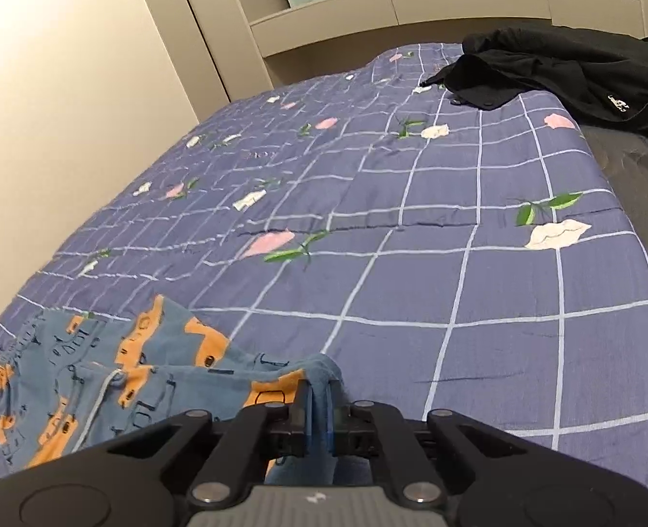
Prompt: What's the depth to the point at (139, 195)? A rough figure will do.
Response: 67 centimeters

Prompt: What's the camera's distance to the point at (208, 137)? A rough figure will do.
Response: 86 centimeters

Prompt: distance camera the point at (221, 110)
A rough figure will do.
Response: 116 centimeters

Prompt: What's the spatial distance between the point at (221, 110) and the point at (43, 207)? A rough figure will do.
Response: 86 centimeters

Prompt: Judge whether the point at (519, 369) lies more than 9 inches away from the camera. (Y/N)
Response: N

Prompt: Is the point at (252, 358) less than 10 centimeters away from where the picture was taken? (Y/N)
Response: N

